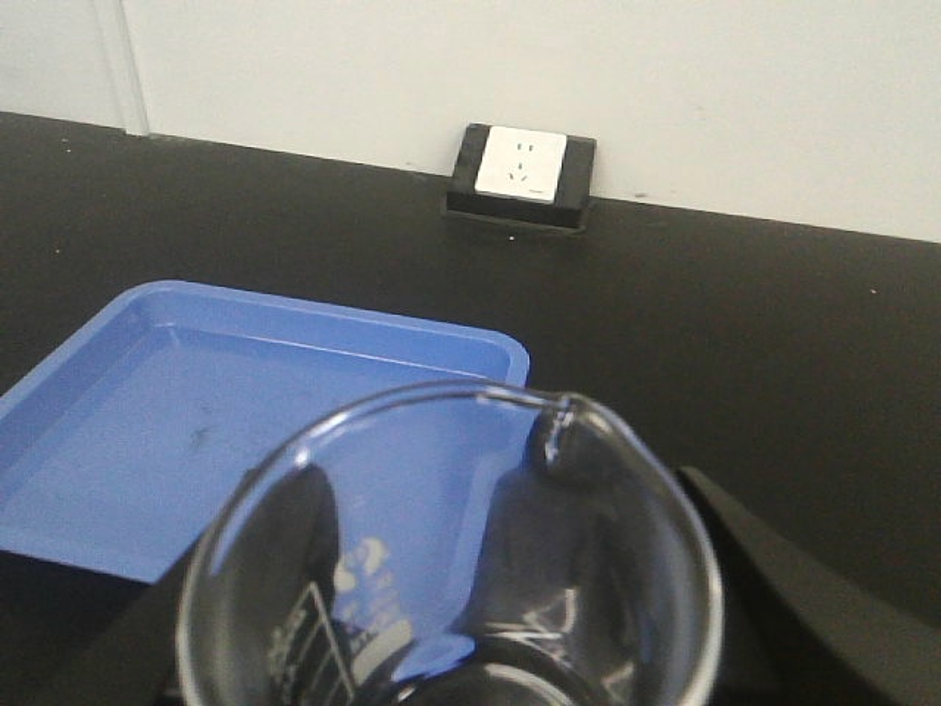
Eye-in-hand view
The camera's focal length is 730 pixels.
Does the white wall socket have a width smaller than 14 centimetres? Yep.
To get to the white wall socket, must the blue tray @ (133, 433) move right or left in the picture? Right.
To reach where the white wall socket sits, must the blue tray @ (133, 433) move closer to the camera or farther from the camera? Farther.
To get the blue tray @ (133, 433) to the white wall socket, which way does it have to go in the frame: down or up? Up.
